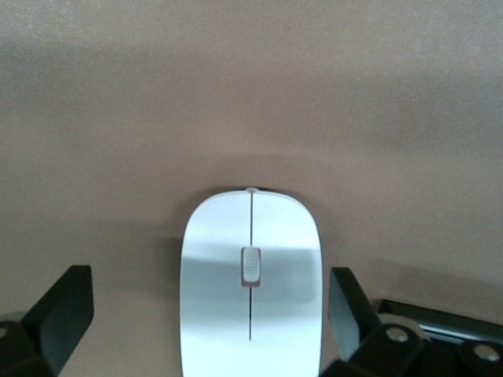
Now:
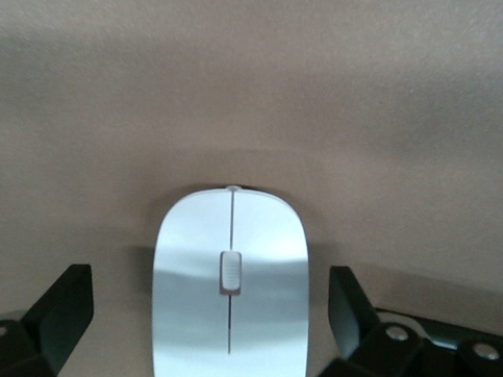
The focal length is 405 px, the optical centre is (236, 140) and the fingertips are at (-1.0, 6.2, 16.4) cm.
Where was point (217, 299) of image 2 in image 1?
[239, 290]
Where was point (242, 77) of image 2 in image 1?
[258, 89]
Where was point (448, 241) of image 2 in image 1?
[449, 236]
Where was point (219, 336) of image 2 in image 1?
[241, 324]
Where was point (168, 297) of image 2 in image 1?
[194, 289]
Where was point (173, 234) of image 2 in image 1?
[198, 233]
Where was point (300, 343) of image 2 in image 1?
[315, 330]
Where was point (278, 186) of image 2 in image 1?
[292, 188]
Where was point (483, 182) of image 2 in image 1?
[481, 182]
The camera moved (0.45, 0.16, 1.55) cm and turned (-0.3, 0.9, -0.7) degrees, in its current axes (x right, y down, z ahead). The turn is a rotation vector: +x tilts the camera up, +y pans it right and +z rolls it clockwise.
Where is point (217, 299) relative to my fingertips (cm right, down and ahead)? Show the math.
Same point in image 1: (239, 290)
Lens distortion: small
With the camera's turn undone = (239, 290) rotated by (0.3, -0.9, 0.7) degrees = (231, 288)
Shift in x = 231 - 217 = 14 px
Pixels from centre = 231 - 236 = -5 px
Depth = (focal length * move right - pixels from centre * move ahead) / shift = (405 * 0.45 - (-5) * 1.55) / 14 = (182.25 - (-7.75)) / 14 = 190 / 14 = 13.6 cm
Right of the camera = (x - centre x) * depth / focal length = (217 - 236) * 13.6 / 405 = -0.6 cm
Down from the camera = (y - centre y) * depth / focal length = (299 - 140) * 13.6 / 405 = 5.3 cm
Offset = (right, down, depth) - fingertips = (-0.6, 5.3, 13.6) - (-1.0, 6.2, 16.4) = (0.4, -0.9, -2.8) cm
Between the fingers? maybe
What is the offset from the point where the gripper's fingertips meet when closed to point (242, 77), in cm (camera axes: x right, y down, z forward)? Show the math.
Same point in image 1: (258, 89)
Lens distortion: small
With the camera's turn undone = (258, 89) rotated by (0.3, -0.9, 0.7) degrees = (252, 87)
Shift in x = 252 - 242 = 10 px
Pixels from centre = 252 - 236 = 16 px
Depth = (focal length * move right - pixels from centre * move ahead) / shift = (405 * 0.45 - 16 * 1.55) / 10 = (182.25 - 24.8) / 10 = 157.45 / 10 = 15.7 cm
Right of the camera = (x - centre x) * depth / focal length = (242 - 236) * 15.7 / 405 = 0.2 cm
Down from the camera = (y - centre y) * depth / focal length = (77 - 140) * 15.7 / 405 = -2.4 cm
Offset = (right, down, depth) - fingertips = (0.2, -2.4, 15.7) - (-1.0, 6.2, 16.4) = (1.2, -8.6, -0.7) cm
Between the fingers? no
